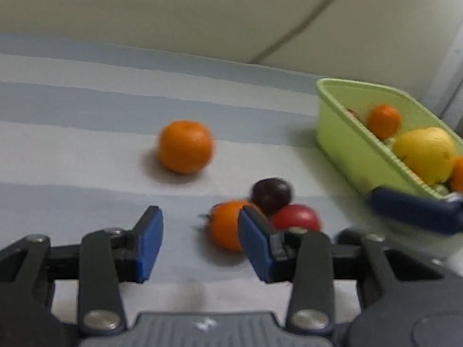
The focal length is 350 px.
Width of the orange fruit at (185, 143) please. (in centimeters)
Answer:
about 3.6 cm
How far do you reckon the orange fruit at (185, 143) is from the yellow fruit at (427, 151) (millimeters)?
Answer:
about 208 mm
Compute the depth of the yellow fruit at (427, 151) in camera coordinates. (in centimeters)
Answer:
about 26.3 cm
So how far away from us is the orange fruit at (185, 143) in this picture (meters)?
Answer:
about 0.225 m
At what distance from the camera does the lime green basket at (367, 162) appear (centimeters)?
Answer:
about 25.6 cm
